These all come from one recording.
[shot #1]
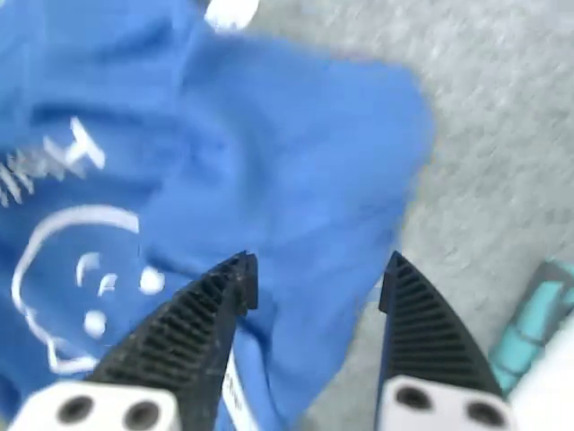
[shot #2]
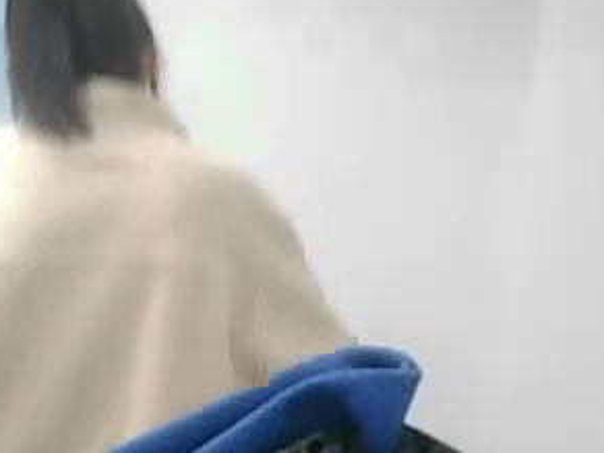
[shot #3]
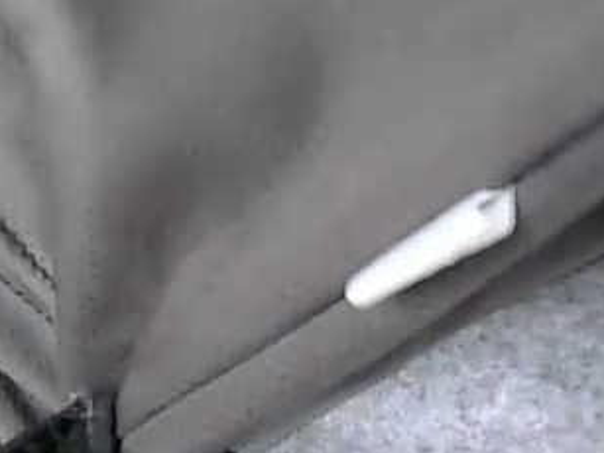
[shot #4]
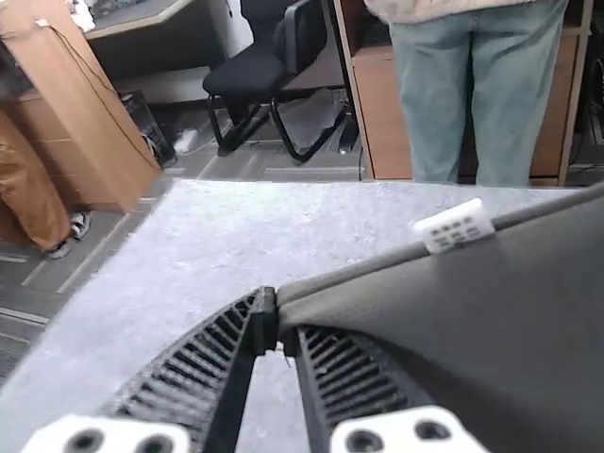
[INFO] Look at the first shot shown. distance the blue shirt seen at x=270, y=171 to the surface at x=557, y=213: 142 millimetres
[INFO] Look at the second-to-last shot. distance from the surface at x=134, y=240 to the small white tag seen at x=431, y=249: 43 millimetres
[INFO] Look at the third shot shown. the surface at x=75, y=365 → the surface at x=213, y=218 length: 31 millimetres
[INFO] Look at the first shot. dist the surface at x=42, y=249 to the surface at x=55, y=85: 76 millimetres
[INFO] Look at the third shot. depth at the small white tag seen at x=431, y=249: 133 millimetres
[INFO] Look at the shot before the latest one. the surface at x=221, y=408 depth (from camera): 131 millimetres
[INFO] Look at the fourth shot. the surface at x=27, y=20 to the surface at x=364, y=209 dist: 1493 millimetres
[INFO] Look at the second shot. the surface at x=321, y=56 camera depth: 1405 millimetres
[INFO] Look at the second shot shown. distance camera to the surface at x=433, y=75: 1368 millimetres
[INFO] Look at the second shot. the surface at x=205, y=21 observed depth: 1440 millimetres
